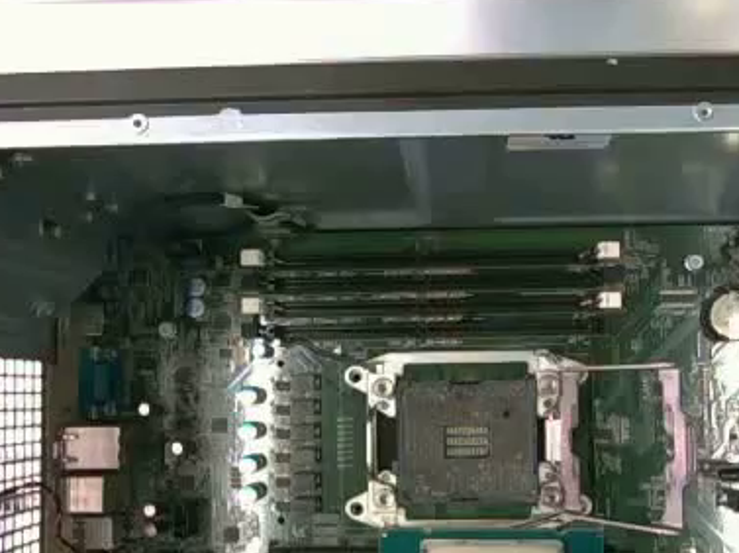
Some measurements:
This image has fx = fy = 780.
* **far object the spot at x=712, y=91 vs the spot at x=730, y=301:** spot at x=730, y=301
* **far object the spot at x=338, y=220 vs the spot at x=157, y=157:** spot at x=338, y=220
* **far object the spot at x=302, y=261 vs the spot at x=296, y=126:** spot at x=302, y=261
* **camera range to the spot at x=87, y=379 (cm):** 33.3
* **the spot at x=338, y=220 to the spot at x=712, y=91 dist (cm):** 18.5
